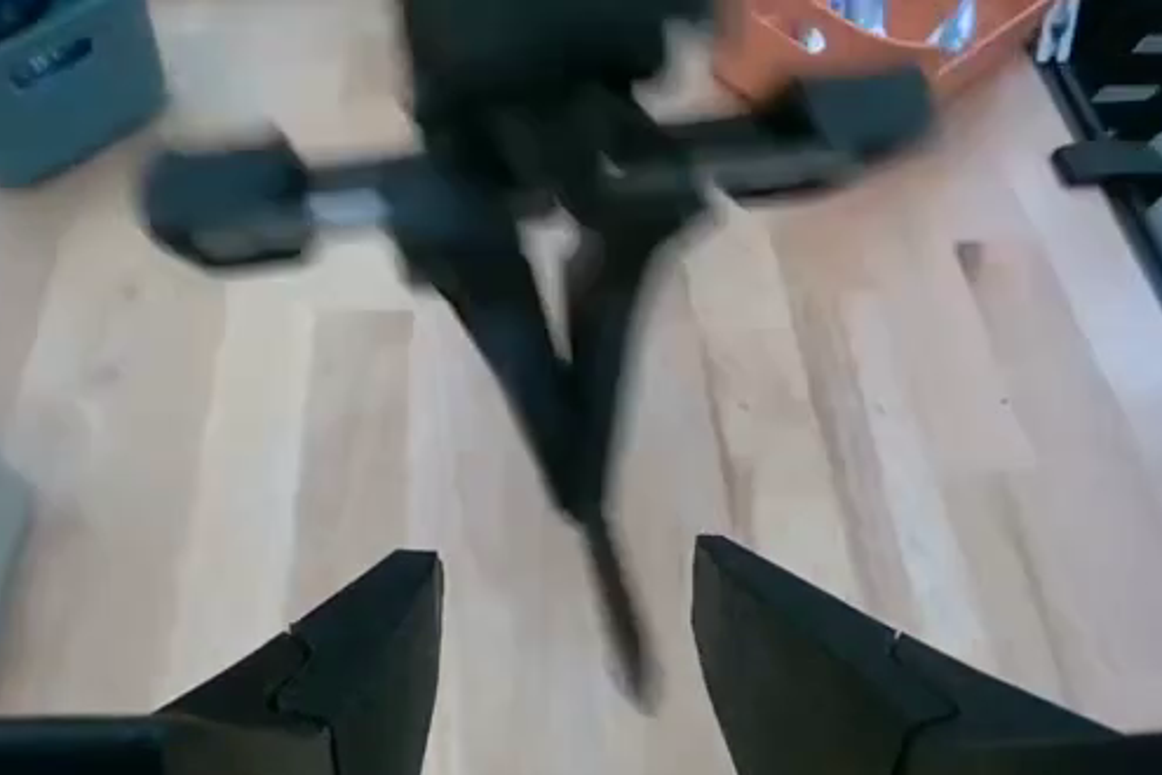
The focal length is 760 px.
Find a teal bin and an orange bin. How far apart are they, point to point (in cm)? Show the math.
Teal bin: pixel (26, 106), depth ~ 38.3 cm
Orange bin: pixel (761, 57), depth ~ 40.9 cm
Gap across the image ~ 38.5 cm
Depth gap = 40.9 - 38.3 = 2.6 cm
Distance = sqrt(gap across the image**2 + depth gap**2) = sqrt(38.5**2 + 2.6**2) = 38.6 cm
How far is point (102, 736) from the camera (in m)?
0.04
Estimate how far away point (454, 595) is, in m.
0.31
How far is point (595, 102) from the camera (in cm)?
17.5
